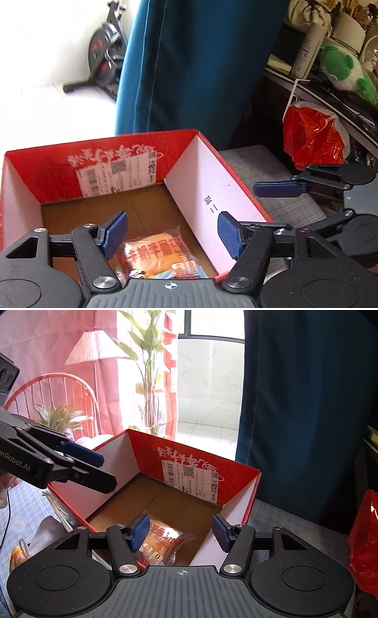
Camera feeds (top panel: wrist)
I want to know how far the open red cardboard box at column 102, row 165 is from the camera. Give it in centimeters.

approximately 32.2 cm

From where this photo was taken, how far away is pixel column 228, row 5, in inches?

approximately 13.2 in

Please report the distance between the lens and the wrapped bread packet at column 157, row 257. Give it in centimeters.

approximately 27.2 cm

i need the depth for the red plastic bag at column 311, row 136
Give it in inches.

approximately 15.5 in

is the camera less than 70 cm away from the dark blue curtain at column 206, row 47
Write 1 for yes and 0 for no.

1

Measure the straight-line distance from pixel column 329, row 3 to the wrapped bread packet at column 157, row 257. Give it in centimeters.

approximately 96.5 cm

